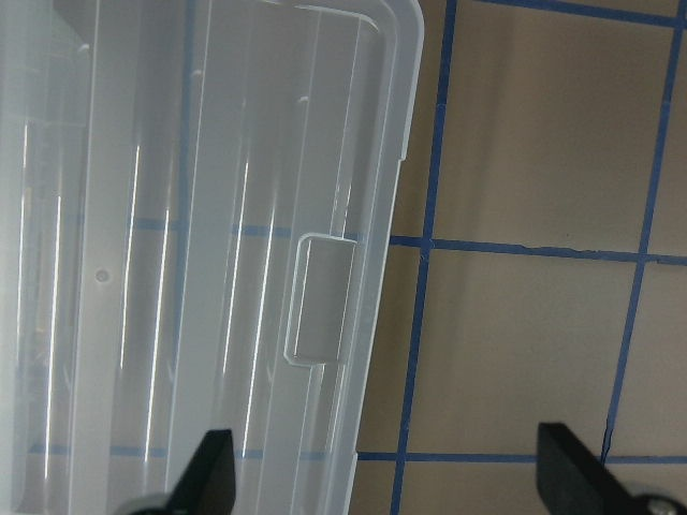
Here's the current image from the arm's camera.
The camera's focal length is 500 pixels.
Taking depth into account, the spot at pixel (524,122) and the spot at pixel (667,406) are 15 inches apart.
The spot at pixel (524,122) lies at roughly 20 inches from the camera.
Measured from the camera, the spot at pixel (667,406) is 23 inches away.
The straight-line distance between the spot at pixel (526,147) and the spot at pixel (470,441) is 13 inches.
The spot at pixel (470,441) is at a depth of 22 inches.
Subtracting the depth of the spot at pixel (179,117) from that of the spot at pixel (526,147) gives 3 inches.
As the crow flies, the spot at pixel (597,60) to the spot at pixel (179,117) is 16 inches.
